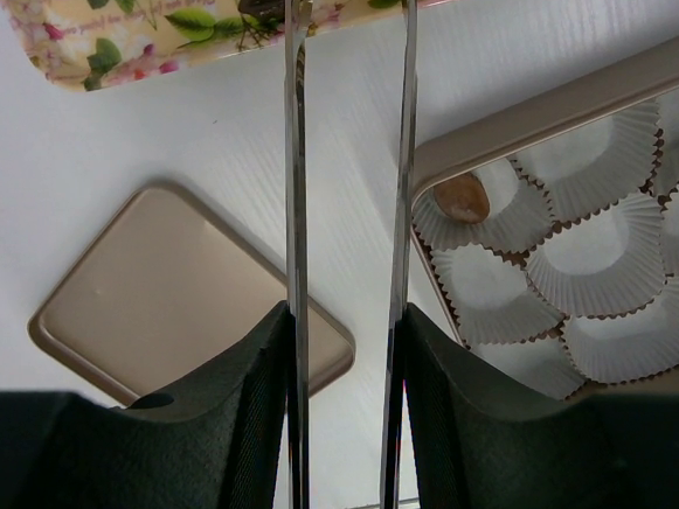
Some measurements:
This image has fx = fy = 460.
Suppose the floral tray at (96,30) moved straight down the image without any sideways drift. Would it end up in the left half of the frame?
Answer: Yes.
Would moving the gripper left in the camera's view bring it closer to the white paper cup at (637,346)?
Answer: No.
